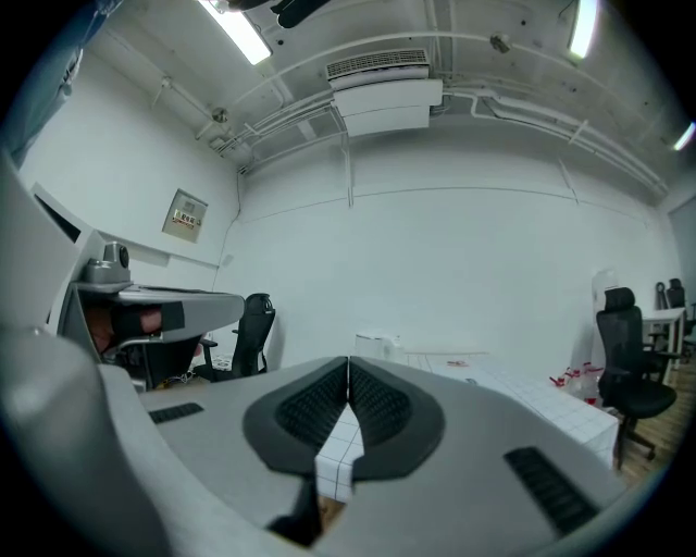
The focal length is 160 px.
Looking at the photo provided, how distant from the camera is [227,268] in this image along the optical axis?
1.833 meters

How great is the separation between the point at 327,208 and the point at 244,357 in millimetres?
1451

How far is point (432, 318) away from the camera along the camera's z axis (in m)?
1.067

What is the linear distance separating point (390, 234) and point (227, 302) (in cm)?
128.0

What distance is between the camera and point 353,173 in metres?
1.492

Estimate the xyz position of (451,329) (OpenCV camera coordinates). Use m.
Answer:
(0.724, 0.365, 1.010)

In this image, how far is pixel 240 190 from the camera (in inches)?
76.90

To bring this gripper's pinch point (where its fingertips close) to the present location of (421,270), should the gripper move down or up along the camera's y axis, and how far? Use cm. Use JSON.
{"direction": "up", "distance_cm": 10.2}

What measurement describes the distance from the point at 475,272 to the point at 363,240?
89.6 centimetres

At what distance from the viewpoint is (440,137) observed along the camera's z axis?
4.141ft

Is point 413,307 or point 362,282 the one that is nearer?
point 413,307

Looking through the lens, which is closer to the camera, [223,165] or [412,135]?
[412,135]

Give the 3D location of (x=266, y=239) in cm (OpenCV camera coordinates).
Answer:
(-90.5, -41.3, 169.0)

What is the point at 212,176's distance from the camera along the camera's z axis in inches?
60.96

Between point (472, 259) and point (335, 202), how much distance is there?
4.167ft

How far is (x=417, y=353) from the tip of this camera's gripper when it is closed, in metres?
1.155

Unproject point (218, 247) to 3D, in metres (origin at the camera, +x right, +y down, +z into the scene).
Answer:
(-1.643, -0.373, 1.733)

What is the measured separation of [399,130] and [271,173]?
1.718 m

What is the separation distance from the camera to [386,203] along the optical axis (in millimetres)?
1321

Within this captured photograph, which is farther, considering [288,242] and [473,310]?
[288,242]

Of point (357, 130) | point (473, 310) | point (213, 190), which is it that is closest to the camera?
point (473, 310)

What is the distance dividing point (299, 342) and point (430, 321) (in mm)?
1081

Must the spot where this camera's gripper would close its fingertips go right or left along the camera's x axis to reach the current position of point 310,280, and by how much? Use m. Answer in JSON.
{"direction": "left", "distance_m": 0.328}

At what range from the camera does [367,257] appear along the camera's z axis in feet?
4.259

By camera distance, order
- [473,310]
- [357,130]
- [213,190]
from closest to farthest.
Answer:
[473,310], [357,130], [213,190]

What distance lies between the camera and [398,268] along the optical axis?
3.955 ft

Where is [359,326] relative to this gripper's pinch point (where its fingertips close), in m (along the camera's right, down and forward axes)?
(0.091, 0.329, 1.115)
